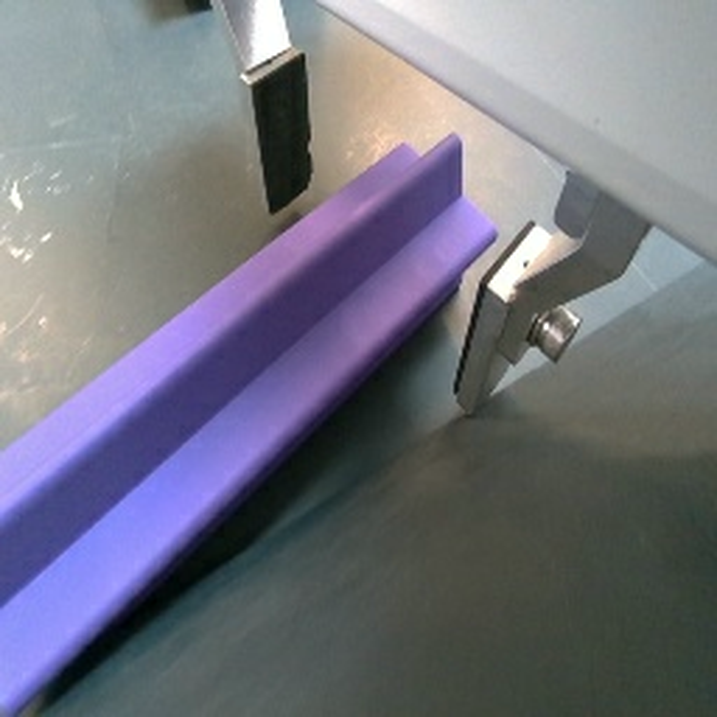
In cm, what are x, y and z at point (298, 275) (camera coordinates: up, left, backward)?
(1.6, 1.4, -11.5)

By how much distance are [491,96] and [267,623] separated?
0.270ft

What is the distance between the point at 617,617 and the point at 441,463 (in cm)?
5.8

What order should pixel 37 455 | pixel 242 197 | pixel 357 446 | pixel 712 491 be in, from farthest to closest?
pixel 242 197
pixel 357 446
pixel 37 455
pixel 712 491

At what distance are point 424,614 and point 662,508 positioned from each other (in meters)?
0.040

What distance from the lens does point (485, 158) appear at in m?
0.192

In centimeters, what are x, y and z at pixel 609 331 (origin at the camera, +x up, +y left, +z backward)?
(0.7, -8.5, -14.3)

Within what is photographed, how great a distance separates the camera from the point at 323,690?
0.065m

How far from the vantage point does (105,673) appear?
0.096 metres

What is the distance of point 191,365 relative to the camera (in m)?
0.110

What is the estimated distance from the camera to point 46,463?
0.098m

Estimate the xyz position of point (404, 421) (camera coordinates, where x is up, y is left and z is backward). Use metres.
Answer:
(-0.015, -0.017, -0.139)

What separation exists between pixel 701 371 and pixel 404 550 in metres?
0.074

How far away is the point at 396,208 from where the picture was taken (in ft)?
0.407

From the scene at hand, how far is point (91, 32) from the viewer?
0.228 meters

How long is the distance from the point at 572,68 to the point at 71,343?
0.157m

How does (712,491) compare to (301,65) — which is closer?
(712,491)

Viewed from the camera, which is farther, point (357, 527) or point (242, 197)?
point (242, 197)

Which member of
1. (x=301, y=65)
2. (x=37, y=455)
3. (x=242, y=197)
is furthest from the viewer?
(x=242, y=197)

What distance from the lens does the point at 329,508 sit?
0.386 feet

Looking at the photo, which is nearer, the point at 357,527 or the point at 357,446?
the point at 357,527

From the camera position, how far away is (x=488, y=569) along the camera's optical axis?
2.86 inches
